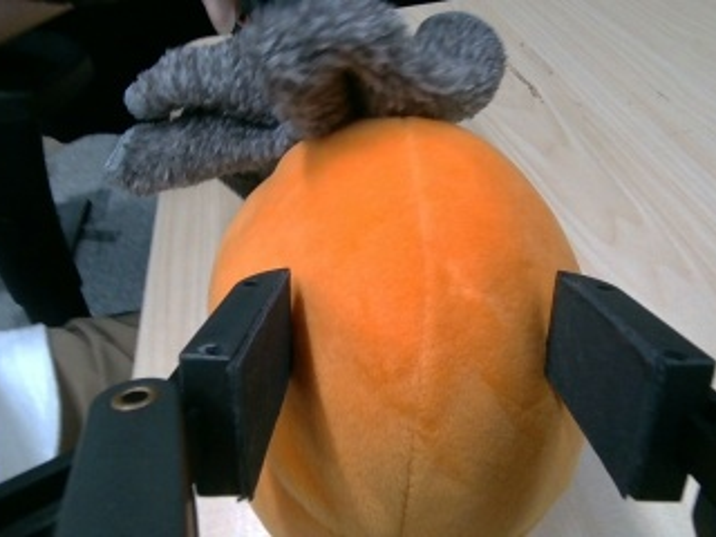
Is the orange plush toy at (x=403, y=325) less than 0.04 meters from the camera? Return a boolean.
False
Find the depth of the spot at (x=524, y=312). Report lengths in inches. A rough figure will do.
Maybe 4 inches.
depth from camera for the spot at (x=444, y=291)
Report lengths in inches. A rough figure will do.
The camera is 3 inches from the spot at (x=444, y=291).
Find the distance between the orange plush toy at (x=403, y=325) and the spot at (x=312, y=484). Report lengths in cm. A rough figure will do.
Close to 4 centimeters.
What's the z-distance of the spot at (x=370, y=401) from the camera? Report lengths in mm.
It's 85 millimeters away.
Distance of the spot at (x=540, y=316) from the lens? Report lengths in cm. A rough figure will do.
10 centimeters or so.
